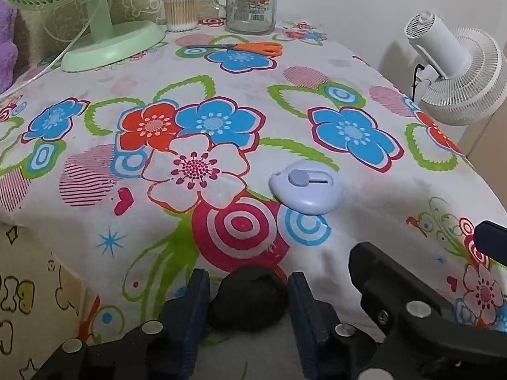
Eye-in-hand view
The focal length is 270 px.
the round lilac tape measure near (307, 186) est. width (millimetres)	44
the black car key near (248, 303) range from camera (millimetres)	114
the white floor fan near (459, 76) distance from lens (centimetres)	42.2
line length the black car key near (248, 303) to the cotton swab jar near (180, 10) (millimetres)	447
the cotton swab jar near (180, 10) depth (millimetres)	348
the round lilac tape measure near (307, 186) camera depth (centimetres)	15.6
